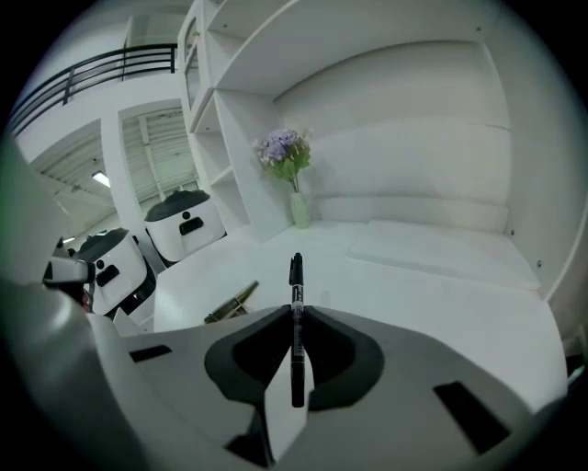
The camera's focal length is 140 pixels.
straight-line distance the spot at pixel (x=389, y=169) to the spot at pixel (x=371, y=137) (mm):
103
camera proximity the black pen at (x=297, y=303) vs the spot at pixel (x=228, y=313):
black pen at (x=297, y=303)
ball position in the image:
not visible
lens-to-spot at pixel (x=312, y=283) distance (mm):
244
